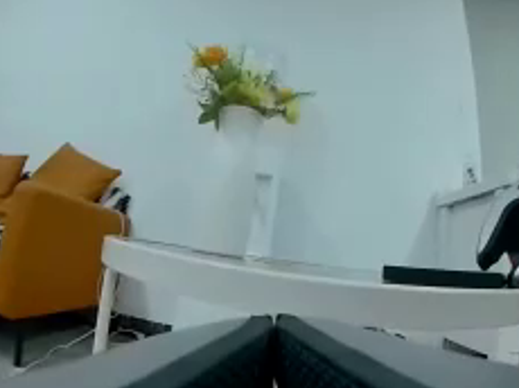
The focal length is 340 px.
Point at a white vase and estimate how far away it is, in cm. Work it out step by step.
Pixel: (226, 177)
Endpoints: (200, 177), (254, 183)
Span in the image = sqrt((254 - 200)^2 + (183 - 177)^2) = 54 px
Actual span ≈ 8.5 cm
Distance = focal length * actual span / span in the image = 340 * 8.5 / 54 = 53.5 cm
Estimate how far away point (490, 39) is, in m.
1.90
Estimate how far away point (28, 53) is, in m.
1.82
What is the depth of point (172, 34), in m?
1.80
